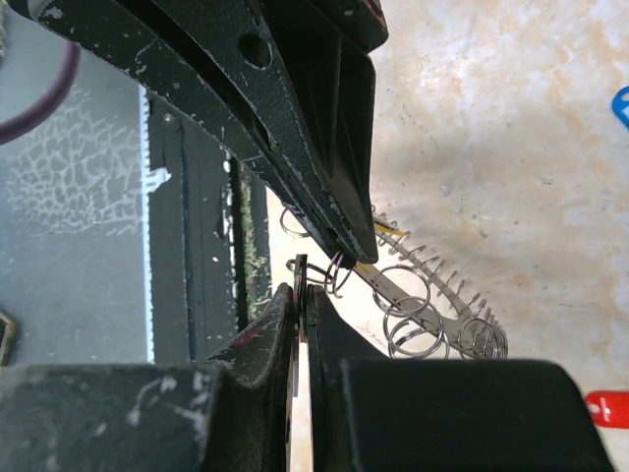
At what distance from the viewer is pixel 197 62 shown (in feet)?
0.349

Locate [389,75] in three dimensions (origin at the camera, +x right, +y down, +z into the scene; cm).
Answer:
(6.3, -13.6, 31.9)

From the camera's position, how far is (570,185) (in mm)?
257

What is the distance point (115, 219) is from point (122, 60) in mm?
405

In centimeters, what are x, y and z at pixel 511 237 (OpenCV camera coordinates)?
(14.0, -0.1, 27.2)

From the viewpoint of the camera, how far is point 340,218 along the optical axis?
0.130m

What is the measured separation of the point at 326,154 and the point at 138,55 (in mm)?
62

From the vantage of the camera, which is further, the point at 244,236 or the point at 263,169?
the point at 244,236

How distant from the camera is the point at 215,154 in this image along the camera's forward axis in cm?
40.0

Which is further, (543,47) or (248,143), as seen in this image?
(543,47)

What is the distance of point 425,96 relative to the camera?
305 millimetres

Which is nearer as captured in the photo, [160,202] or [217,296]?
[217,296]

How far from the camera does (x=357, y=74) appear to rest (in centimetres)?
15.0

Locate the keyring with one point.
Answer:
(428, 286)

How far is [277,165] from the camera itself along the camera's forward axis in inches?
4.91

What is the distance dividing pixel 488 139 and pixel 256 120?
0.731 ft

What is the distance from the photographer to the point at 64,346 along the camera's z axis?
1.632ft

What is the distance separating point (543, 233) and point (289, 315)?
0.749 ft
